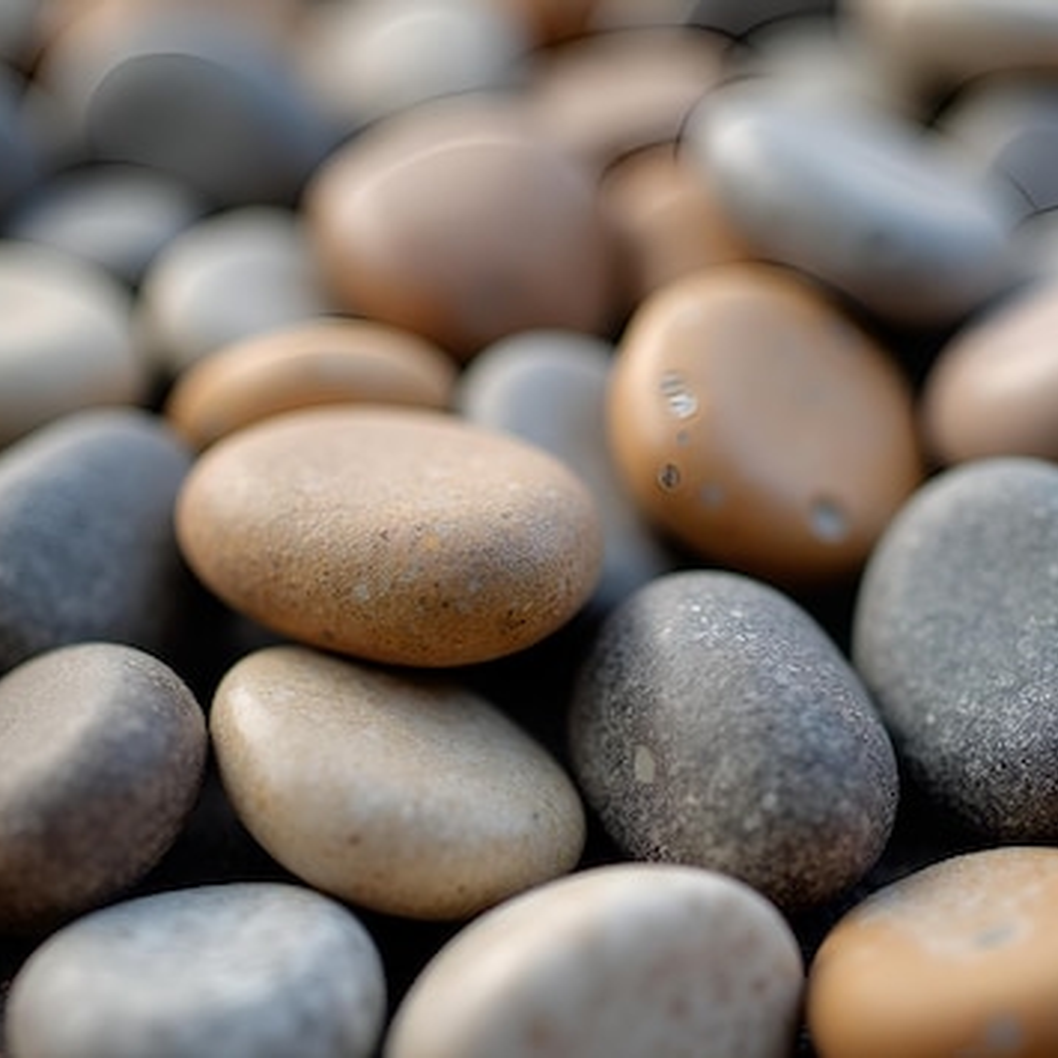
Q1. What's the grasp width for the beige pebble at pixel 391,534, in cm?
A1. 2.4 centimeters

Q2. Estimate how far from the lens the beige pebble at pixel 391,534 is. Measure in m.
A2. 0.235 meters

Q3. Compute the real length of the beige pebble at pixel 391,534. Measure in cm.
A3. 4.1 centimeters

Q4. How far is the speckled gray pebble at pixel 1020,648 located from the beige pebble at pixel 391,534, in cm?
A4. 6.3 centimeters

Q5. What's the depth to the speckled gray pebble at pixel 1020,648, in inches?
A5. 9.6 inches

